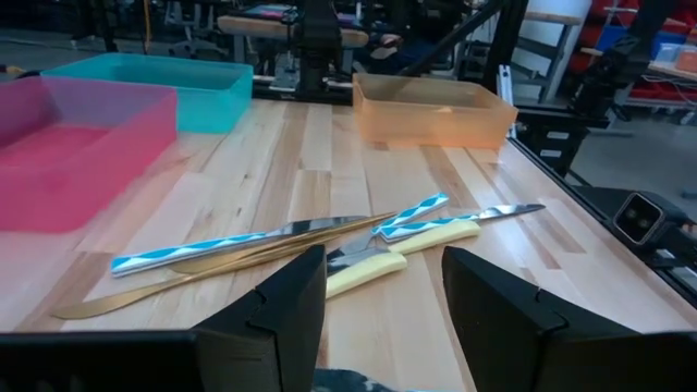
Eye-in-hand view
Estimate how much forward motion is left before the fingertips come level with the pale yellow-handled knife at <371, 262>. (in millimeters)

155

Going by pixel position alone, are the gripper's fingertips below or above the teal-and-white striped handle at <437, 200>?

below

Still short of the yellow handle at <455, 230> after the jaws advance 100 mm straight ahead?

yep

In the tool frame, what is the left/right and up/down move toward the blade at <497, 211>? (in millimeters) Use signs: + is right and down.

(154, 95)

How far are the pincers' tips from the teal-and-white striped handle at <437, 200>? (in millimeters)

302

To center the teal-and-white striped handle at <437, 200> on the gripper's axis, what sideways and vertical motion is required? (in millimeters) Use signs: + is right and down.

(85, 82)

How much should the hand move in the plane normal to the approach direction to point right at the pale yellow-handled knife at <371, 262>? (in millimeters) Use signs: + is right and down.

(5, 91)

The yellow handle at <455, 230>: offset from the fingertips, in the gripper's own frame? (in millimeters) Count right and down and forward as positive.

(91, 92, 219)

